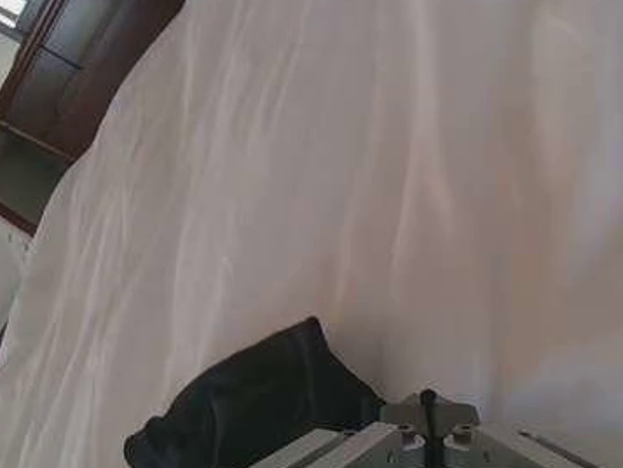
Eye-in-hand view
Measure how far the bunched black sleeve located at (262,393) and the surface at (81,32) are from each other.
277.4 centimeters

closer one? the surface at (327,9) / the bunched black sleeve located at (262,393)
The bunched black sleeve located at (262,393)

What's the camera's distance to the surface at (81,32)?
280.2 centimeters

200 centimeters: is the surface at (154,89) farther than that from the camera?
No

